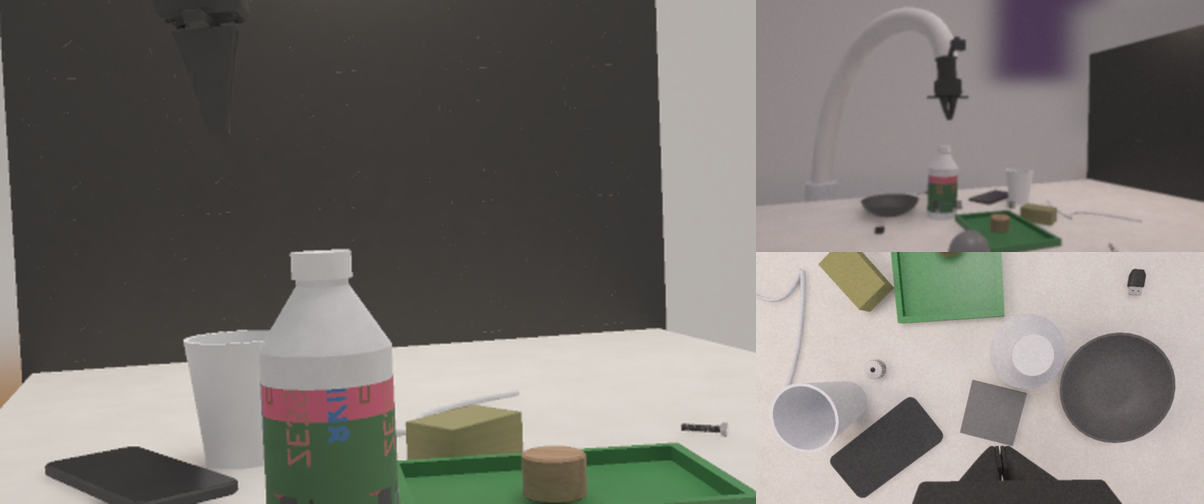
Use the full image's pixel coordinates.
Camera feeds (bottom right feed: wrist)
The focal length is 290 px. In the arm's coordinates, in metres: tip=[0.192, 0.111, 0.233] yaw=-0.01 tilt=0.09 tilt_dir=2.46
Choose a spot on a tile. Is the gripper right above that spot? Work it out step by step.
Tile: pixel (993, 412)
Where the gripper would land: (1000, 386)
Error right in the image ≈ -0.010 m
Error up in the image ≈ -0.032 m
Image right, in the arm's axes = (cos(yaw), sin(yaw)) = (cos(-0.01), sin(-0.01)) = (1.000, -0.010)
Image up, in the arm's axes = (-sin(yaw), cos(yaw)) = (0.010, 1.000)
Move = error right · image right + error up · image up = -0.010 · (1.000, -0.010) + (-0.032) · (0.010, 1.000) = (-0.010, -0.032) m
Target = tip + move = (0.192, 0.111) + (-0.010, -0.032) = (0.182, 0.079) m
Distance to move = √((-0.010)² + (-0.032)²) = 0.034 m
Lined up (within 0.02 m)? 0.034 ≥ 0.02, so no
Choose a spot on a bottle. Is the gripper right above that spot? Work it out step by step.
Bottle: pixel (1027, 350)
Where the gripper would land: (1000, 386)
Error right in the image ≈ 0.019 m
Error up in the image ≈ 0.053 m
Image right, in the arm's axes = (cos(yaw), sin(yaw)) = (cos(-0.01), sin(-0.01)) = (1.000, -0.010)
Image up, in the arm's axes = (-sin(yaw), cos(yaw)) = (0.010, 1.000)
Move = error right · image right + error up · image up = 0.019 · (1.000, -0.010) + 0.053 · (0.010, 1.000) = (0.020, 0.053) m
Target = tip + move = (0.192, 0.111) + (0.020, 0.053) = (0.212, 0.164) m
Distance to move = √(0.020² + 0.053²) = 0.057 m
Lined up (within 0.02 m)? 0.057 ≥ 0.02, so no
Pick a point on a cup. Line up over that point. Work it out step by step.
Cup: pixel (815, 414)
Where the gripper would land: (1000, 386)
Error right in the image ≈ -0.229 m
Error up in the image ≈ -0.029 m
Image right, in the arm's axes = (cos(yaw), sin(yaw)) = (cos(-0.01), sin(-0.01)) = (1.000, -0.010)
Image up, in the arm's axes = (-sin(yaw), cos(yaw)) = (0.010, 1.000)
Move = error right · image right + error up · image up = -0.229 · (1.000, -0.010) + (-0.029) · (0.010, 1.000) = (-0.229, -0.027) m
Target = tip + move = (0.192, 0.111) + (-0.229, -0.027) = (-0.037, 0.084) m
Distance to move = √((-0.229)² + (-0.027)²) = 0.231 m
Lined up before the move (within 0.02 m)? 0.231 ≥ 0.02, so no
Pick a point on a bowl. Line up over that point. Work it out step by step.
Bowl: pixel (1117, 387)
Where the gripper would land: (1000, 386)
Error right in the image ≈ 0.143 m
Error up in the image ≈ 0.000 m
Image right, in the arm's axes = (cos(yaw), sin(yaw)) = (cos(-0.01), sin(-0.01)) = (1.000, -0.010)
Image up, in the arm's axes = (-sin(yaw), cos(yaw)) = (0.010, 1.000)
Move = error right · image right + error up · image up = 0.143 · (1.000, -0.010) + 0.000 · (0.010, 1.000) = (0.143, -0.001) m
Target = tip + move = (0.192, 0.111) + (0.143, -0.001) = (0.335, 0.110) m
Distance to move = √(0.143² + (-0.001)²) = 0.143 m
Lined up before the move (within 0.02 m)? 0.143 ≥ 0.02, so no
